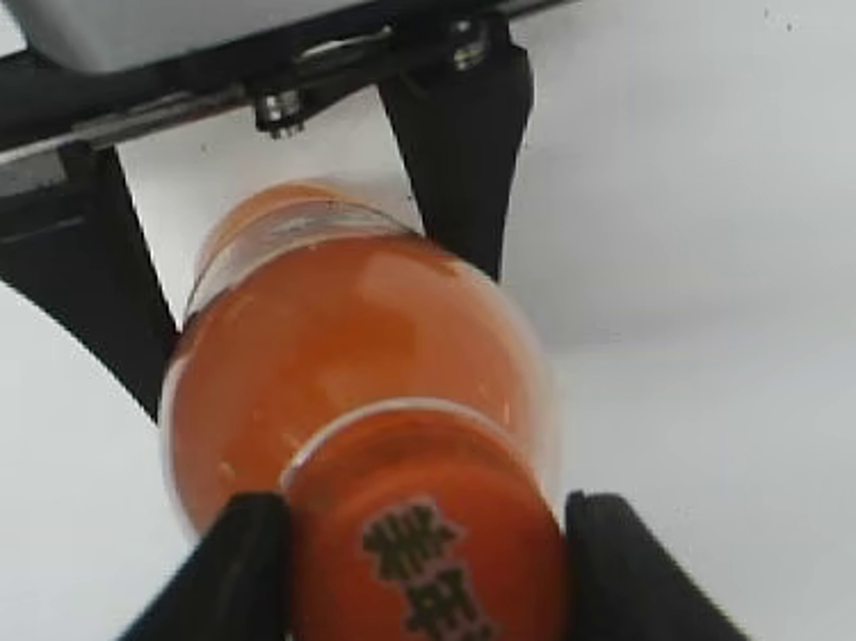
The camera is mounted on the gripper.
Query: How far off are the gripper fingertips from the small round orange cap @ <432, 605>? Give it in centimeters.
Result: 1.3
